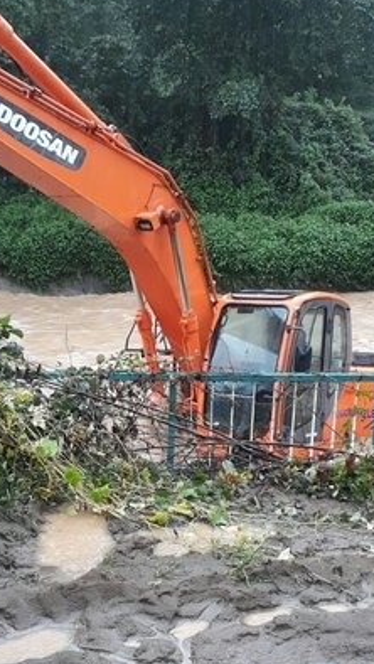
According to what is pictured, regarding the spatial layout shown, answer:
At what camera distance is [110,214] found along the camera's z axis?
7.23m

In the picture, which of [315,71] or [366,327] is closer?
[366,327]

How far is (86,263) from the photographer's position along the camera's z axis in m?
22.9

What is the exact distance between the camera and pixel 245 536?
522cm

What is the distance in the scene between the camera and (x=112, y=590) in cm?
463

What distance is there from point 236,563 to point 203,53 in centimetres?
2107

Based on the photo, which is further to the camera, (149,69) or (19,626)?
(149,69)

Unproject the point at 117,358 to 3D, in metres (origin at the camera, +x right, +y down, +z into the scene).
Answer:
(-0.57, 0.22, 7.36)

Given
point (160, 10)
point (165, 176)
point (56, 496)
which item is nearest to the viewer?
point (56, 496)

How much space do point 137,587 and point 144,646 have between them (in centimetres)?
53

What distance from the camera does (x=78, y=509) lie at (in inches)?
220

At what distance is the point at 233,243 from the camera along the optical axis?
22.7m

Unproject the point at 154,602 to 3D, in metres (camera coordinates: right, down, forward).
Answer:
(-0.17, 1.39, 4.55)

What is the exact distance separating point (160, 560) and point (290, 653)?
1086 millimetres

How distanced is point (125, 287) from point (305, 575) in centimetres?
1826

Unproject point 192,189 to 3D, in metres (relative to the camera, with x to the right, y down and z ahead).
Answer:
(0.17, -3.92, 25.42)

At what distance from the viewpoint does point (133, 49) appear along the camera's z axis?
1006 inches

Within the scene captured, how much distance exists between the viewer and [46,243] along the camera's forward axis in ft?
74.4

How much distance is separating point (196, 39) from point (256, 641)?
2179 cm

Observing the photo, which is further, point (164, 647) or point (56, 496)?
point (56, 496)

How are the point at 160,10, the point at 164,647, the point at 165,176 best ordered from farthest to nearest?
the point at 160,10 → the point at 165,176 → the point at 164,647

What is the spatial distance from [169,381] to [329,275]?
1657 centimetres

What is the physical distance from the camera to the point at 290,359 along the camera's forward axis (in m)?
7.31
